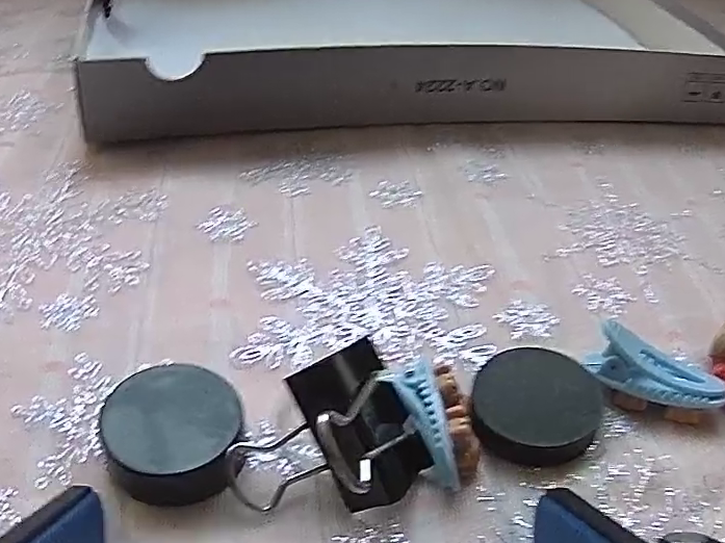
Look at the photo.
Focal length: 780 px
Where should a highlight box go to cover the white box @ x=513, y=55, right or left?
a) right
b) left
a
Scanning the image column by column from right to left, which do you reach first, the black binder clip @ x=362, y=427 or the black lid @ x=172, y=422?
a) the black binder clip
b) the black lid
a
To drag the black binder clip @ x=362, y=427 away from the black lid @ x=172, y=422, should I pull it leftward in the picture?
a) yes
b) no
b
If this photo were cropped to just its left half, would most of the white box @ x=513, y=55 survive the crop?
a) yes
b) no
b
